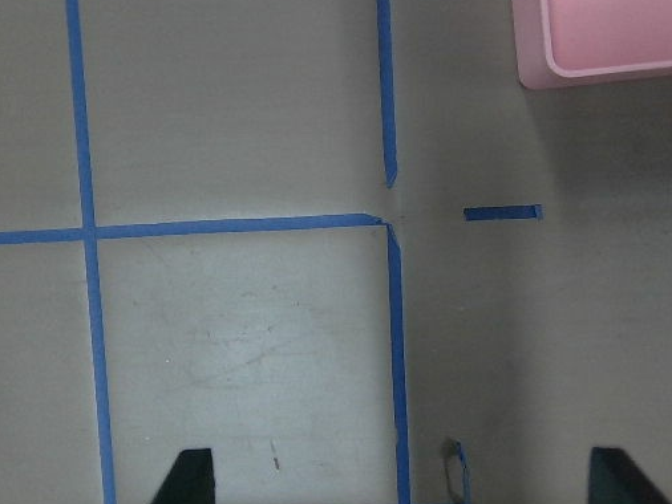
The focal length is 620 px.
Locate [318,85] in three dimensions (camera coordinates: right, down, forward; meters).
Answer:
(-0.014, -0.129, 0.475)

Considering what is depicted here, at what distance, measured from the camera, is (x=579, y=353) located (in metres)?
0.483

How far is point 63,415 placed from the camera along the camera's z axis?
20.16 inches

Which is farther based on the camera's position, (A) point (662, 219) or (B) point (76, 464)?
(B) point (76, 464)

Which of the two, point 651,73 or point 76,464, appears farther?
point 76,464

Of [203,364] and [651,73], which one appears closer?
[651,73]

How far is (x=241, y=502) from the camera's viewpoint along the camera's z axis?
0.511m

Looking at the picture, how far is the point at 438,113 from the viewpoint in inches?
18.56

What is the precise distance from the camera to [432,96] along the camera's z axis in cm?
47.0

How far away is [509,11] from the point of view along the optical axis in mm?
460

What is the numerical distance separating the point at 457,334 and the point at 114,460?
0.975 feet

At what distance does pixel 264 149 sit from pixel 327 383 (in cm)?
19.3

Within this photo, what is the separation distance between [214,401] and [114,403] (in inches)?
3.20

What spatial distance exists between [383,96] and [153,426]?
323mm

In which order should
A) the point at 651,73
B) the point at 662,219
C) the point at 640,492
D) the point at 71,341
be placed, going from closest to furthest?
1. the point at 640,492
2. the point at 651,73
3. the point at 662,219
4. the point at 71,341

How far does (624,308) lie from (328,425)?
0.253m

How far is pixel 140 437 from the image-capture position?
0.511 m

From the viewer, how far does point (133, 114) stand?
1.590 ft

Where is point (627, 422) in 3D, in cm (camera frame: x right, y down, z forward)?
(23.3, 13.6, 48.7)

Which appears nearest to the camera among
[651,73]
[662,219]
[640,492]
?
[640,492]

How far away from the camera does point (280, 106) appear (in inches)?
18.81

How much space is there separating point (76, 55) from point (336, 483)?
398 mm

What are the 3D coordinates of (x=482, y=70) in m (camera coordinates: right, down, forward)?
(0.113, -0.139, 0.466)
